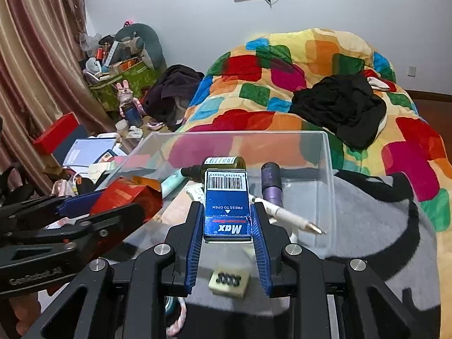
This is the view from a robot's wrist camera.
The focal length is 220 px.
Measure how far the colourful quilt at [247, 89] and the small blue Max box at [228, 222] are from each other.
25.9 in
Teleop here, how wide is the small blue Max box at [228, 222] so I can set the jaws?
1.0 in
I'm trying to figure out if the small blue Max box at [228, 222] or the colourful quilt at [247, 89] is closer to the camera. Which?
the small blue Max box
